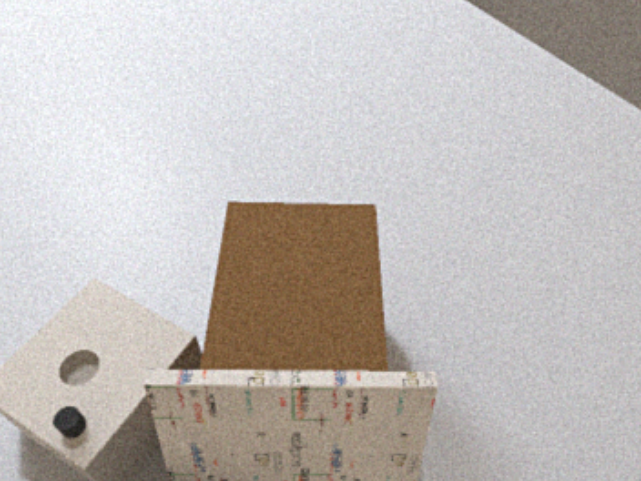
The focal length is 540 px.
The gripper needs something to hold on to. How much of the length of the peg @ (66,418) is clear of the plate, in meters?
0.010 m

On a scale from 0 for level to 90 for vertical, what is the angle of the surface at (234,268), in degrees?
0 degrees

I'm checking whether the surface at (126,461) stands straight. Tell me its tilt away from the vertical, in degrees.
0 degrees

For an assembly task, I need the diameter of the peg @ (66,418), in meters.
0.011 m

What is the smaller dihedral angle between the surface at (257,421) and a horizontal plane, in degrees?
75 degrees

